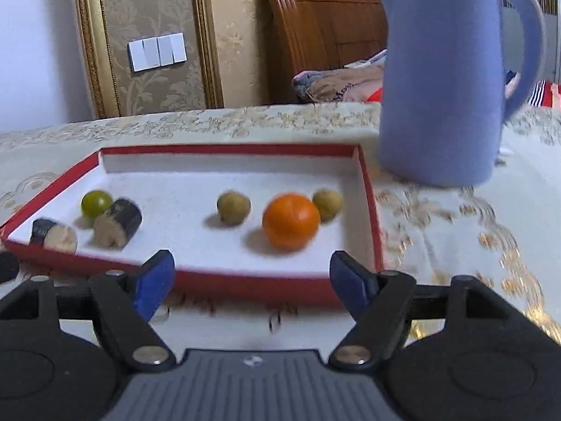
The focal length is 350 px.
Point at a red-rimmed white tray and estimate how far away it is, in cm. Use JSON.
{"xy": [368, 203], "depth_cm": 27.0}
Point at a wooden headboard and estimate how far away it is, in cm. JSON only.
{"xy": [321, 27], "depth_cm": 124.4}
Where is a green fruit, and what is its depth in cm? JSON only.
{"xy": [96, 203], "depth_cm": 30.9}
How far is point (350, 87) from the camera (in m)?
1.02
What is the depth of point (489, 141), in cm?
30.6
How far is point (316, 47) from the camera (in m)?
1.23
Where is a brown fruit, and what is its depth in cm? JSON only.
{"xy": [234, 208], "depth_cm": 29.3}
